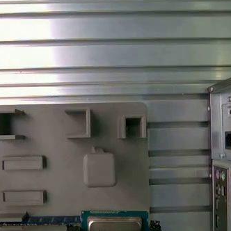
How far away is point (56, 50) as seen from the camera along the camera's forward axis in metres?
0.390

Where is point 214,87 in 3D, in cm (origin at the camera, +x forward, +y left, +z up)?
(37.5, -13.1, 3.7)

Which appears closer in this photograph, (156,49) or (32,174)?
(32,174)

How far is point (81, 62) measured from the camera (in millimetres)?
392

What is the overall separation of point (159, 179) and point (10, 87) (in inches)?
9.75

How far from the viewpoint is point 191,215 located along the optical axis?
15.26 inches

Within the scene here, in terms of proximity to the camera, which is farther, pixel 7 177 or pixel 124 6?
pixel 124 6

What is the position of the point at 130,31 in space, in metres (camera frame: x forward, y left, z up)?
(0.399, -0.022, 0.119)

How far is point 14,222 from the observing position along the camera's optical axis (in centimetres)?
34.2

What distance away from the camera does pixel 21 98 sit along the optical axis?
38.3cm

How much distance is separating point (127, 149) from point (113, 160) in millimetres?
142

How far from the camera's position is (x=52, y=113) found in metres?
0.377

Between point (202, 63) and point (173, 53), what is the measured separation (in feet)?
0.145

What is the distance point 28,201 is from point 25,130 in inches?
3.75

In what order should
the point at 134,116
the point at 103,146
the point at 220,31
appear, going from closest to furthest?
1. the point at 134,116
2. the point at 103,146
3. the point at 220,31

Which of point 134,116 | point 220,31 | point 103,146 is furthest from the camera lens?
point 220,31

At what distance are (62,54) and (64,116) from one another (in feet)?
0.291

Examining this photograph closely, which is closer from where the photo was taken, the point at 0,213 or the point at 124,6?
the point at 0,213

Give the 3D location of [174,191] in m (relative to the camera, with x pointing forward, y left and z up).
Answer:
(0.388, -0.083, -0.107)

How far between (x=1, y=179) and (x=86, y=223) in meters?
0.261

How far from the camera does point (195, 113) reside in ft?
1.306

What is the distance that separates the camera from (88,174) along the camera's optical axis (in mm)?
238

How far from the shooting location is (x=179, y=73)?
1.313 feet
